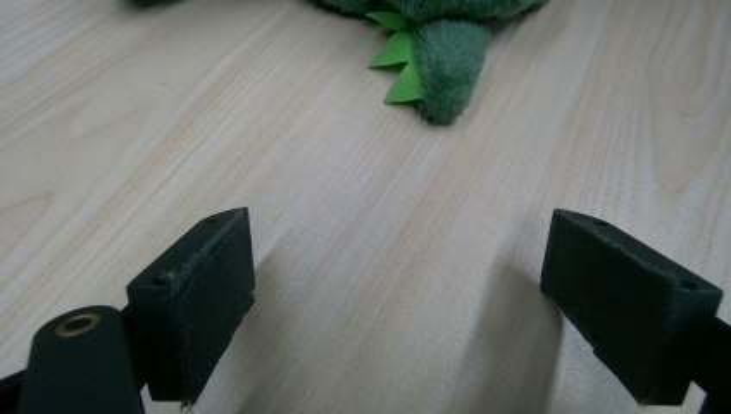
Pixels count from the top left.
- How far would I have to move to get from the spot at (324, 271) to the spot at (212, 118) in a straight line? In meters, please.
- The distance is about 0.070 m.
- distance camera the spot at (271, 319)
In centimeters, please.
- The camera is 9.9 cm from the spot at (271, 319).
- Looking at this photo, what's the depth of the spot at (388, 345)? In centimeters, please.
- It's about 9.6 cm away.
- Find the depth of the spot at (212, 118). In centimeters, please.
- Around 13.1 cm.
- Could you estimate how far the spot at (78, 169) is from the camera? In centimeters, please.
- It's about 12.1 cm away.
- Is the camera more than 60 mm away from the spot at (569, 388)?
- yes
